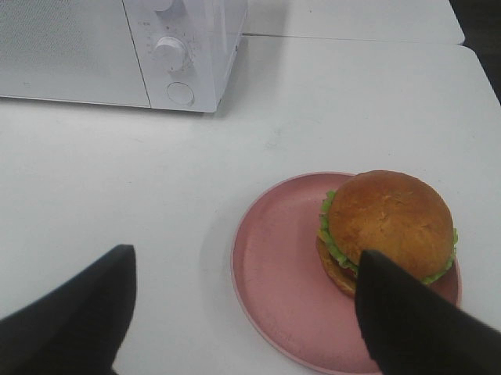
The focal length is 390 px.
From this photo, how wide is the round button at <180, 93>?
Options: 1.3 inches | 0.8 inches
1.3 inches
